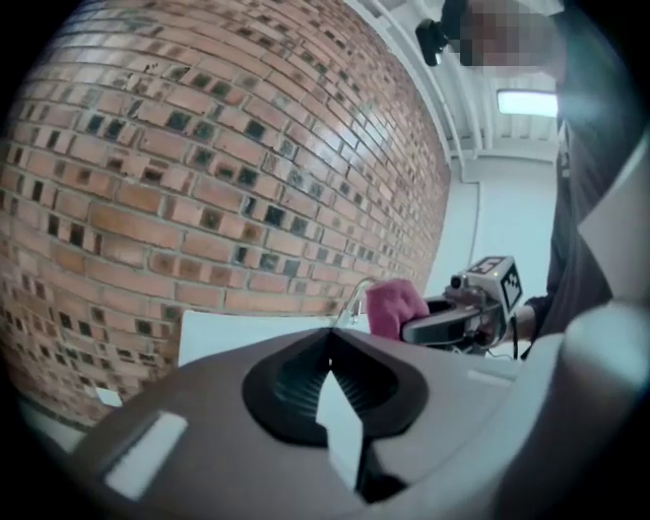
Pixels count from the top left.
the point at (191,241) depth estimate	279 mm.
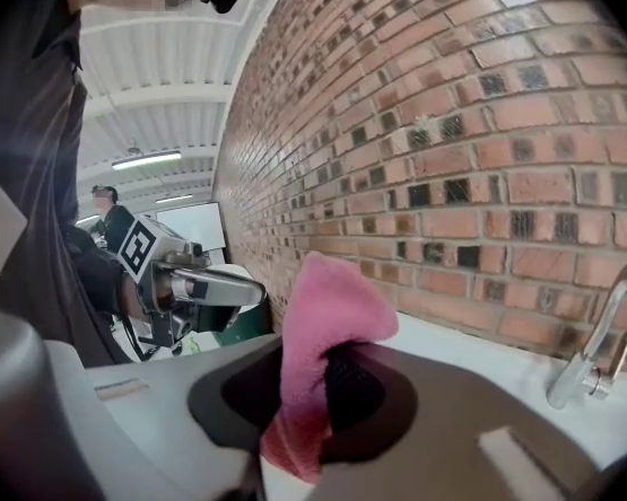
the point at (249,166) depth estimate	1197 mm.
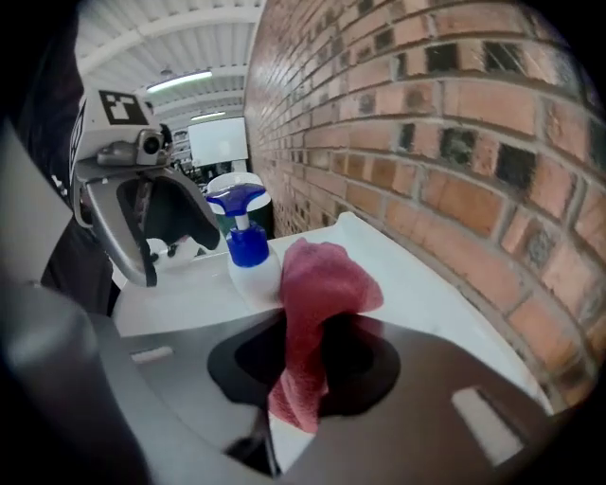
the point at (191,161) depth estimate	2507 mm.
